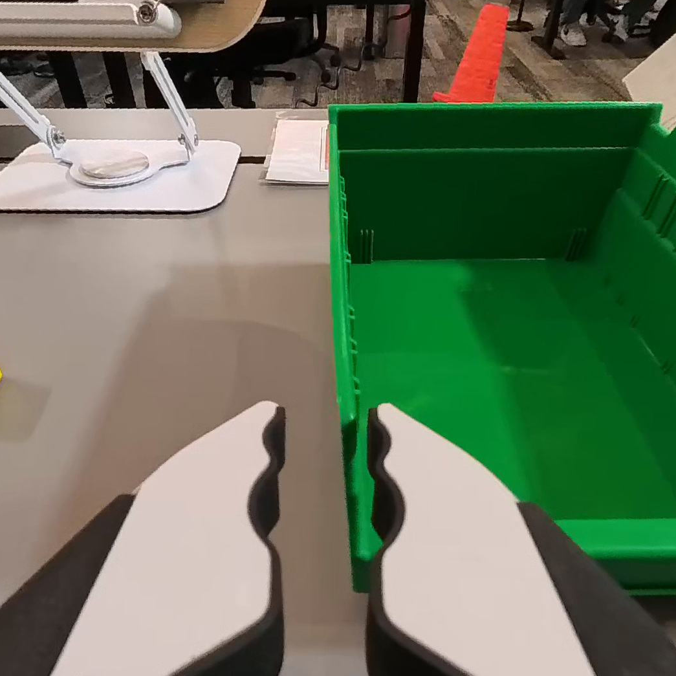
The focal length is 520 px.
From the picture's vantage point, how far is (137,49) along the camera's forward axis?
0.409 metres

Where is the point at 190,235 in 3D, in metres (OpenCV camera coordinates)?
(-0.122, -0.079, 0.452)

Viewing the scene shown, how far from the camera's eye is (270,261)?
421 millimetres

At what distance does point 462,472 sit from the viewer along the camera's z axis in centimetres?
10.0

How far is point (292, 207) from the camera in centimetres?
49.3

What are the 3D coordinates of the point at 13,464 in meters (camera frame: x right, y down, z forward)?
(-0.165, 0.066, 0.255)

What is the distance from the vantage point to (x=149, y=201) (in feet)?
1.616

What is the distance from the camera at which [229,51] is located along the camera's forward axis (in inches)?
82.42

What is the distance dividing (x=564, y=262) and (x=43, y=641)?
420mm

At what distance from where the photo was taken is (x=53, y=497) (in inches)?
9.42

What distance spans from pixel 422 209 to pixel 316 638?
29.8 cm

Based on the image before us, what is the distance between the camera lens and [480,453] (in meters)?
0.263

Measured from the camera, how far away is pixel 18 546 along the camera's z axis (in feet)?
0.713

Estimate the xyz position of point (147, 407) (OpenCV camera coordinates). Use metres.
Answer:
(-0.108, 0.041, 0.290)
